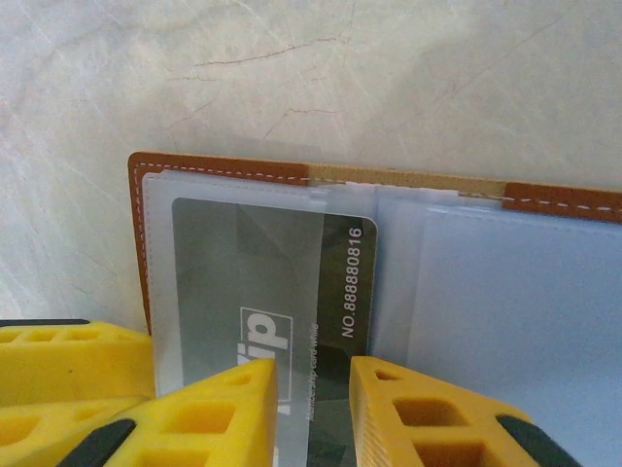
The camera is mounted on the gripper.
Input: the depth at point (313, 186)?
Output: 90 mm
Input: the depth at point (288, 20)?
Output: 92 mm
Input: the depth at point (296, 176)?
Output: 94 mm
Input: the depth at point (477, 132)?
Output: 78 mm
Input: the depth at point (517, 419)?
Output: 62 mm
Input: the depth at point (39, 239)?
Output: 163 mm
